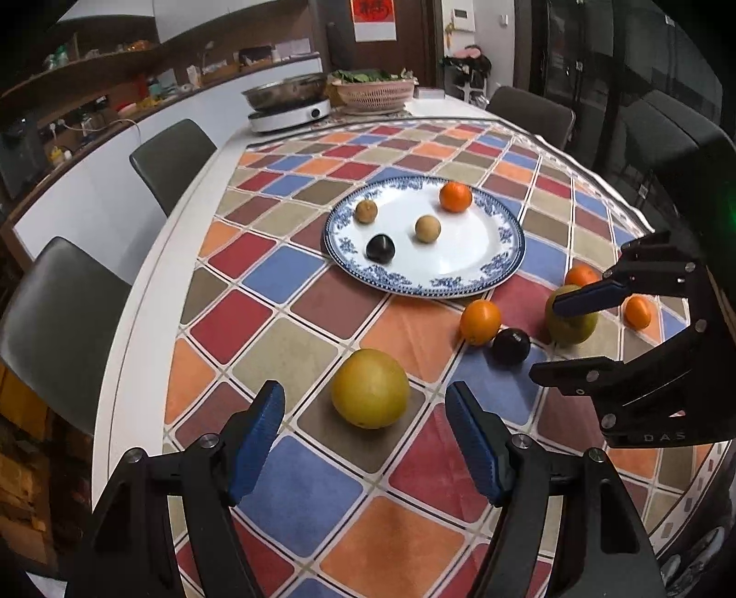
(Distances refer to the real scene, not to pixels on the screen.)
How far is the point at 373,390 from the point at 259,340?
127 millimetres

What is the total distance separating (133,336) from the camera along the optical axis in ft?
0.825

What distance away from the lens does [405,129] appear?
0.557m

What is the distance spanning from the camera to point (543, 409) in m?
0.172

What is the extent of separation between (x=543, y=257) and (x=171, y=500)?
16.65 inches

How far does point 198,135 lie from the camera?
0.721 m

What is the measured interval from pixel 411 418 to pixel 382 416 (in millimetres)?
37

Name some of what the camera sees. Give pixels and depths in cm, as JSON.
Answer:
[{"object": "checked tablecloth", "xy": [285, 276], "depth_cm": 28.0}, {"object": "dark plum", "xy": [379, 249], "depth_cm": 26.0}, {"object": "large yellow fruit", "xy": [370, 394], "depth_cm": 15.4}, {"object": "green-yellow fruit", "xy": [575, 327], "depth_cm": 17.5}, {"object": "blue-rimmed plate", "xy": [501, 272], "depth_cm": 24.0}]

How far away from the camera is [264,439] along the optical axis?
90mm

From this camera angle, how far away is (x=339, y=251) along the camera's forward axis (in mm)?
275

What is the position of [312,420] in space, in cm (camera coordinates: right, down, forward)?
(-3.7, 7.6, 18.8)

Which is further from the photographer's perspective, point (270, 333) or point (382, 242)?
point (382, 242)

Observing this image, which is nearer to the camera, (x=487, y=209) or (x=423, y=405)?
(x=423, y=405)

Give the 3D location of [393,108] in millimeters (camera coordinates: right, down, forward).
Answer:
(84, -588, 659)

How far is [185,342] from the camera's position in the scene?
239mm

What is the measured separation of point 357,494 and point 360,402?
0.216ft

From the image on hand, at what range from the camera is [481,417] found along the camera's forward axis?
0.292 ft

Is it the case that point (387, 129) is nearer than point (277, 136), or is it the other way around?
point (387, 129)
